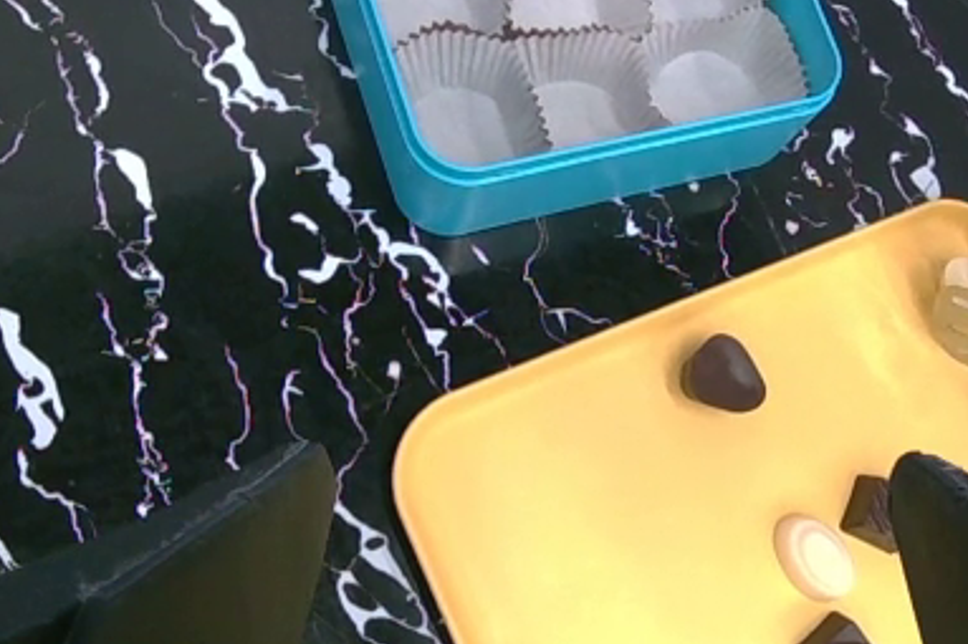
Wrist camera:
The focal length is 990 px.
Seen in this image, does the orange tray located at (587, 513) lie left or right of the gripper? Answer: left
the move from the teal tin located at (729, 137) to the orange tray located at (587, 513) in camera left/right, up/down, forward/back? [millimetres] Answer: 57 mm left, 150 mm down, 16 mm back
